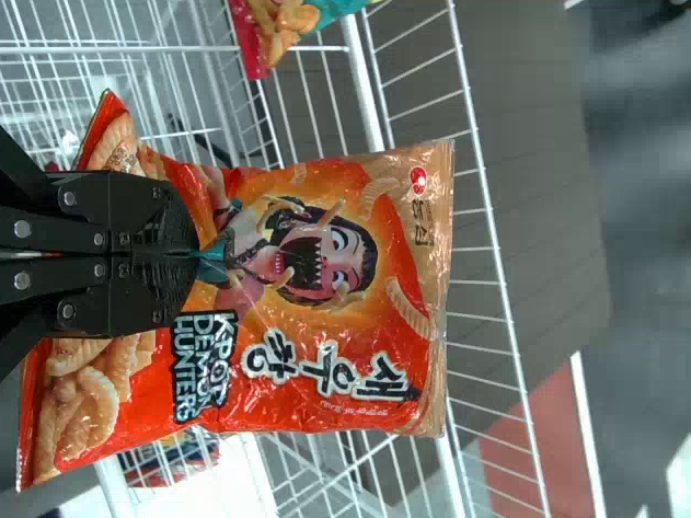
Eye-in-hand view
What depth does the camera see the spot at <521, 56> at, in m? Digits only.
0.810
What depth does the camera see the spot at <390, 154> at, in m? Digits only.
0.227
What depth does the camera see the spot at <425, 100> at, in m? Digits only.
0.650
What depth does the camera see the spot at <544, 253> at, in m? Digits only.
0.831
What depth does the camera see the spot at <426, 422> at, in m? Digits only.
0.246
